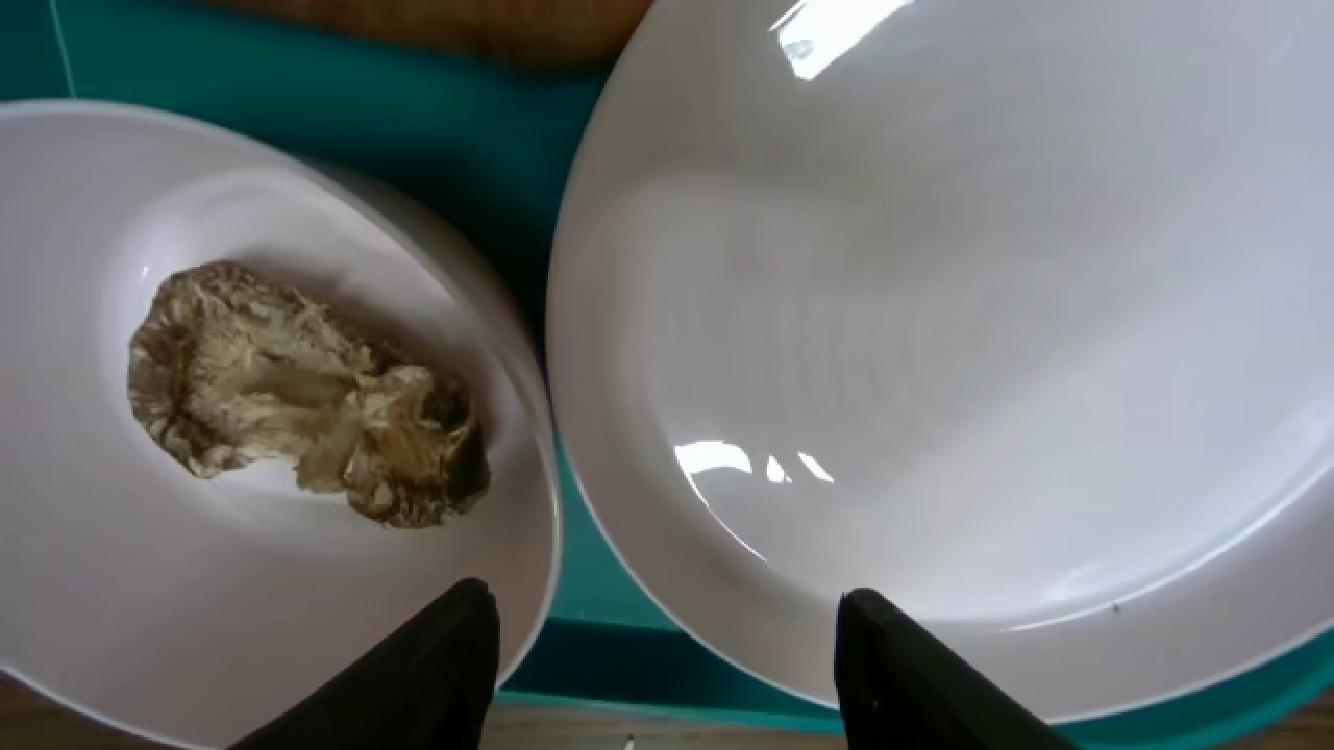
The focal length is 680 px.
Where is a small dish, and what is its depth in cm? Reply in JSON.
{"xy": [126, 563], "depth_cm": 14.8}
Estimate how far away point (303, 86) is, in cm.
12.9
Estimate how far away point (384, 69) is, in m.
0.127
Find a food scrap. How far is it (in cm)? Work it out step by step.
Pixel: (303, 407)
Endpoints: (135, 336), (486, 479)
Size in the image = √((486 - 135)² + (479 - 336)²) = 379 px
Physical size ≈ 7.1 cm
Distance from the camera = focal length × physical size / size in the image = 680 × 7.1 / 379 = 12.7 cm
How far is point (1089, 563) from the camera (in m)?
0.161
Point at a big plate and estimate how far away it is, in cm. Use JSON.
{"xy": [939, 332], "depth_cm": 14.2}
